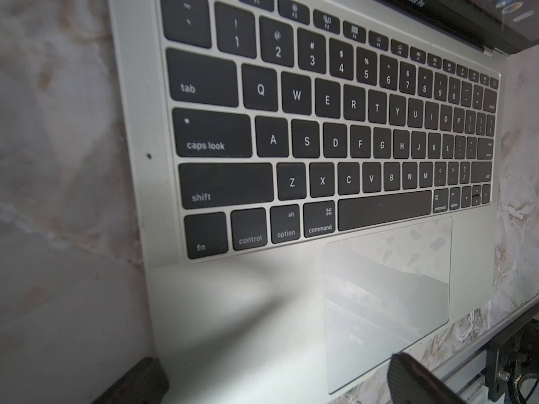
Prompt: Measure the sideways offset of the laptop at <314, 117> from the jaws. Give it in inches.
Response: 0.8 in right

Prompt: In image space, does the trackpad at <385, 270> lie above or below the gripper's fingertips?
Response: Above

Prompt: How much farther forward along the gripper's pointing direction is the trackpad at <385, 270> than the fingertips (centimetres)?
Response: Approximately 7.1 cm

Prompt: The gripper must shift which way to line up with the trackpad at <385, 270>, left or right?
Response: Right

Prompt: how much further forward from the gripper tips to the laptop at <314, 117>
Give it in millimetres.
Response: Approximately 67 mm

